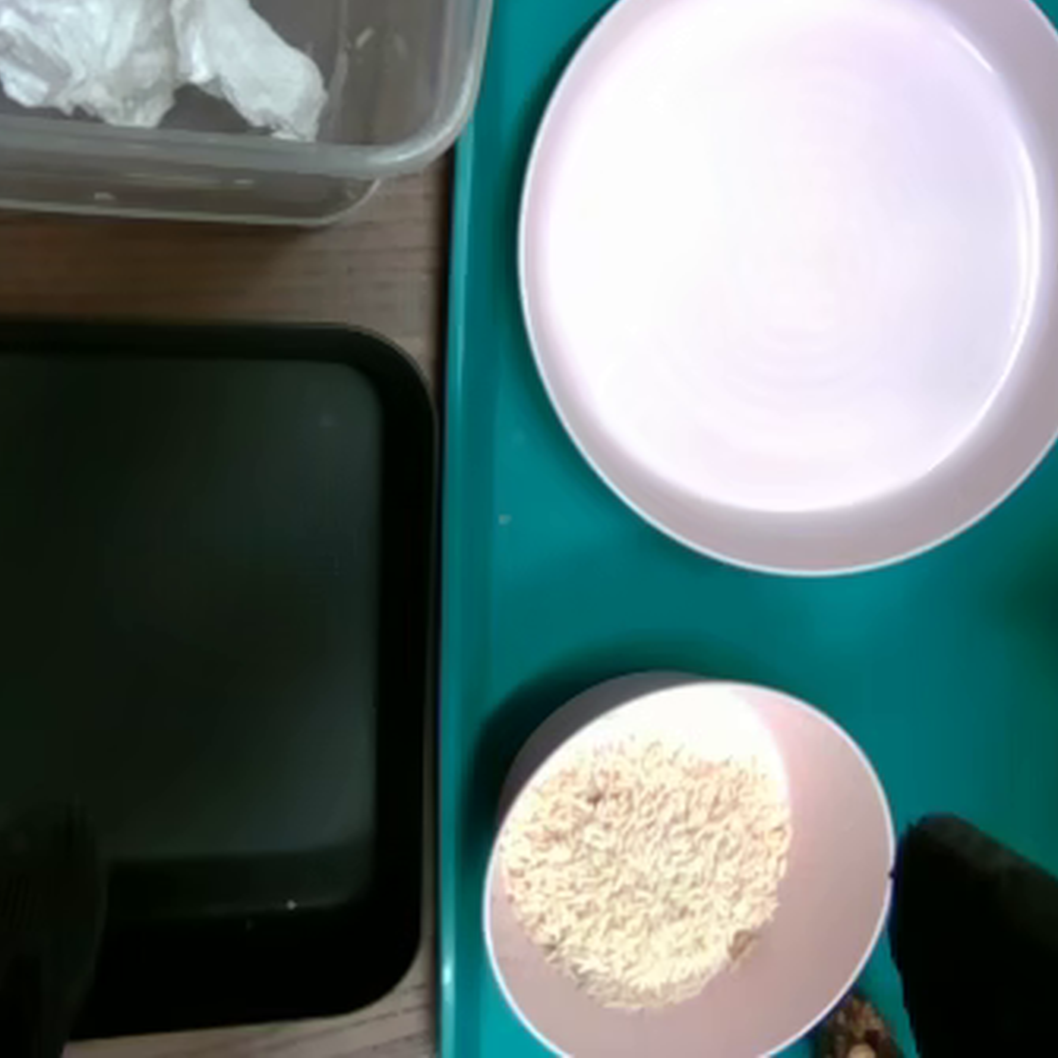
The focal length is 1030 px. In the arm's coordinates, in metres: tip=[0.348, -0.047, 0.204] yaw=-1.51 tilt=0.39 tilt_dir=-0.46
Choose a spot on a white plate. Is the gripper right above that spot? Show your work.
White plate: pixel (819, 203)
Spot straight below the gripper: (354, 523)
Error right in the image ≈ 0.138 m
Error up in the image ≈ 0.096 m
Image right, in the arm's axes = (cos(yaw), sin(yaw)) = (cos(-1.51), sin(-1.51)) = (0.061, -0.998)
Image up, in the arm's axes = (-sin(yaw), cos(yaw)) = (0.998, 0.061)
Move = error right × image right + error up × image up = 0.138 × (0.061, -0.998) + 0.096 × (0.998, 0.061) = (0.104, -0.132) m
Target = tip + move = (0.348, -0.047) + (0.104, -0.132) = (0.452, -0.179) m
Length of the move = √(0.104² + (-0.132)²) = 0.168 m
Lined up (within 0.02 m)? 0.168 ≥ 0.02, so no
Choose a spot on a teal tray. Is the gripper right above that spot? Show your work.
Teal tray: pixel (1027, 664)
Spot straight below the gripper: (354, 523)
Error right in the image ≈ 0.227 m
Error up in the image ≈ -0.052 m
Image right, in the arm's axes = (cos(yaw), sin(yaw)) = (cos(-1.51), sin(-1.51)) = (0.061, -0.998)
Image up, in the arm's axes = (-sin(yaw), cos(yaw)) = (0.998, 0.061)
Move = error right × image right + error up × image up = 0.227 × (0.061, -0.998) + (-0.052) × (0.998, 0.061) = (-0.038, -0.230) m
Target = tip + move = (0.348, -0.047) + (-0.038, -0.230) = (0.310, -0.277) m
Length of the move = √((-0.038)² + (-0.230)²) = 0.233 m
Lined up (within 0.02 m)? 0.233 ≥ 0.02, so no
